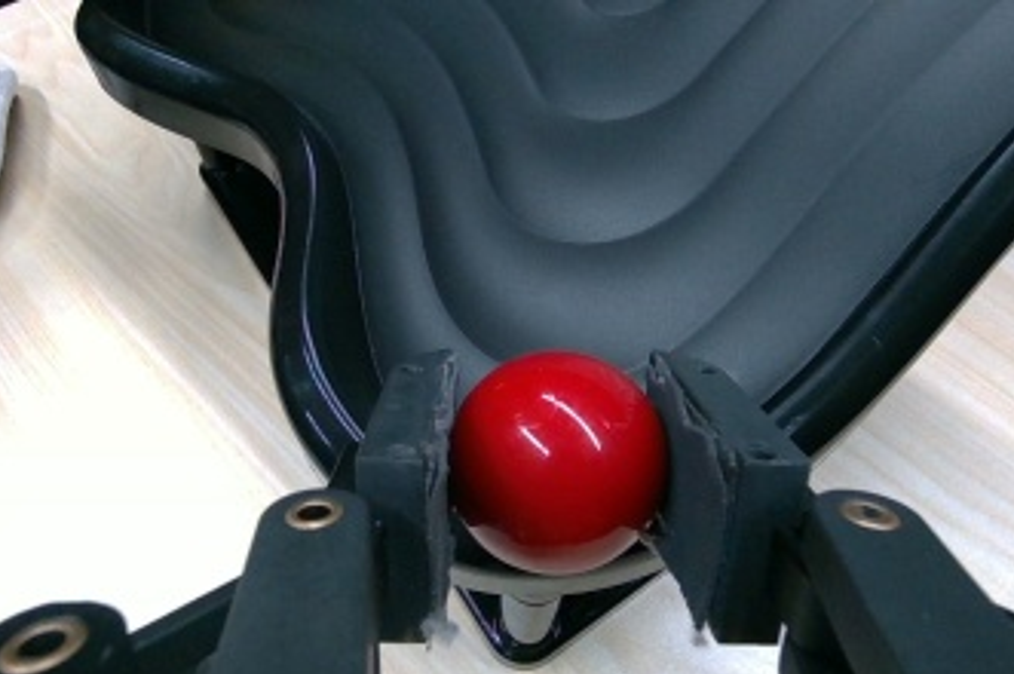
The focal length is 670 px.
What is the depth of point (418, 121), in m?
0.198
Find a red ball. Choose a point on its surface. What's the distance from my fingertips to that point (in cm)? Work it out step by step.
Where the fingertips would meet: pixel (545, 405), depth ≈ 11.2 cm
Red ball: pixel (559, 433), depth ≈ 8.9 cm
Ahead = object depth - fingertip depth = 8.9 - 11.2 = -2.3 cm
Right of the fingertips ≈ 0.0 cm
Down from the fingertips ≈ 0.2 cm
Straight-line distance = √(ahead² + right² + down²) = √((-2.3)² + 0.0² + 0.2²) = 2.3 cm
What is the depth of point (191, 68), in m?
0.187
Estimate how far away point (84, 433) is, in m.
0.254
